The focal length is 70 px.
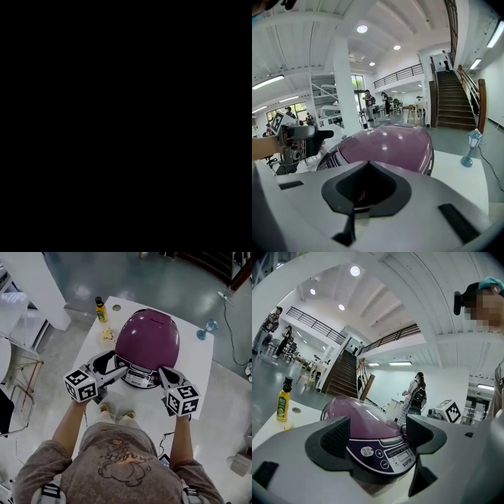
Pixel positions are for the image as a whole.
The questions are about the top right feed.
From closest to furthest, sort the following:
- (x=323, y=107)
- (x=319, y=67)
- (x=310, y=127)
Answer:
(x=310, y=127) < (x=323, y=107) < (x=319, y=67)

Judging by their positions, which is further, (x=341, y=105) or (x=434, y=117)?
(x=434, y=117)

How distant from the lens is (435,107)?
1.801m

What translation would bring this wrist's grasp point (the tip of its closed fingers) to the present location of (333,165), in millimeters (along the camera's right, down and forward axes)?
(-80, 38, 33)

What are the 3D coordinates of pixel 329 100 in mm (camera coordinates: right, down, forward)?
(-1225, -652, 1607)

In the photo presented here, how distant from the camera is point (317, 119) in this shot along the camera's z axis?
104.1 centimetres

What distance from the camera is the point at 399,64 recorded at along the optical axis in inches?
213.13

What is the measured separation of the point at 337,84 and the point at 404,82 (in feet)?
20.595

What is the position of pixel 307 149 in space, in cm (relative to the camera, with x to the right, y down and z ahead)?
(-23.1, 8.0, 17.8)

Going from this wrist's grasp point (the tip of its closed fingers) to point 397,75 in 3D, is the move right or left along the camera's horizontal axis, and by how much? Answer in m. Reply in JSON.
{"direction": "right", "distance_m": 1.855}

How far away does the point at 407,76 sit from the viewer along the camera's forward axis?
17.643 feet

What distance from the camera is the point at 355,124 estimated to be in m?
1.333

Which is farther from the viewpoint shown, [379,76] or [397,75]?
[379,76]

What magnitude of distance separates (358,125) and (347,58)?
4.326 ft

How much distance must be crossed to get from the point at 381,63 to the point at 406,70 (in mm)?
2902

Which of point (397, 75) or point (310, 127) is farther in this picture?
point (397, 75)

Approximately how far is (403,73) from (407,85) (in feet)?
3.358

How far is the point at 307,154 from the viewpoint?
0.178 m

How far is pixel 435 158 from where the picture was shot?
14.87 inches

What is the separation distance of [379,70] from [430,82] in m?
7.045

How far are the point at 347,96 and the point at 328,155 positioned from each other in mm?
1233

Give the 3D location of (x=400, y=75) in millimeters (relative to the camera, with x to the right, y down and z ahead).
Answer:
(2061, -4437, 5773)

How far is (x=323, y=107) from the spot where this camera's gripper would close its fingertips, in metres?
1.465

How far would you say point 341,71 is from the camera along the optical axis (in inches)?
40.26

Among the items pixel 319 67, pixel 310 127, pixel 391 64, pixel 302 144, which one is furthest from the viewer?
pixel 391 64

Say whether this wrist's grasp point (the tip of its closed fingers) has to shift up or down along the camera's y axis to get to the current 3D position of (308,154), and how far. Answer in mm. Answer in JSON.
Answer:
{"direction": "down", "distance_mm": 47}

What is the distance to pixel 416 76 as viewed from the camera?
16.230ft
